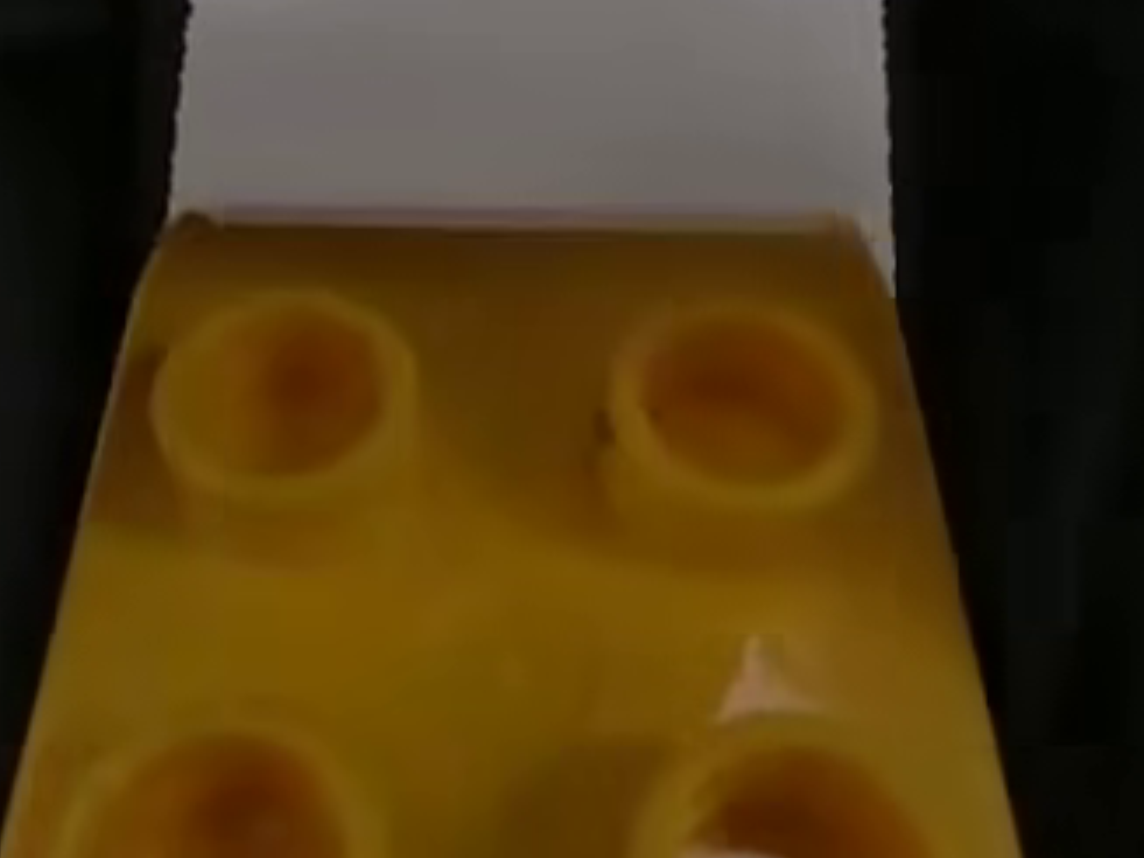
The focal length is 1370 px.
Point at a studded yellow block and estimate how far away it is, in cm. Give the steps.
Position in the image: (512, 705)
Opposite edges: (54, 653), (970, 653)
Span in pixels = 970 - 54 = 916 px
Actual span ≈ 3.9 cm
Depth = focal length × actual span / span in pixels = 1370 × 3.9 / 916 = 5.8 cm
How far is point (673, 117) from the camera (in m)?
0.146
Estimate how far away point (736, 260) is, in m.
0.069
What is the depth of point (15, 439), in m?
0.074
